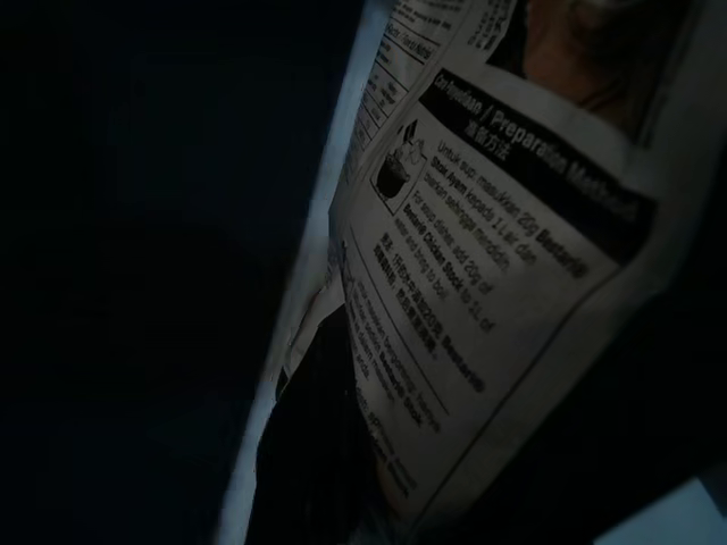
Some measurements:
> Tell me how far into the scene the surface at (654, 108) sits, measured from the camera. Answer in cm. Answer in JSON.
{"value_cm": 6}
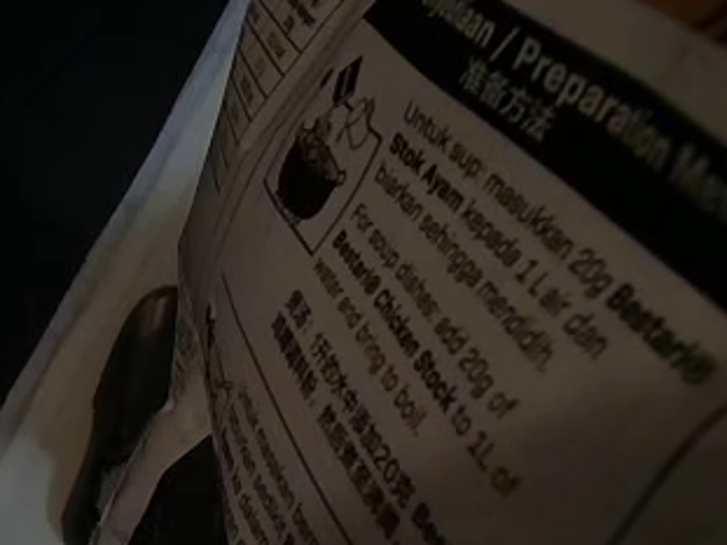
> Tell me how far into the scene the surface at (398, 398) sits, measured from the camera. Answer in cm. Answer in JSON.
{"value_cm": 7}
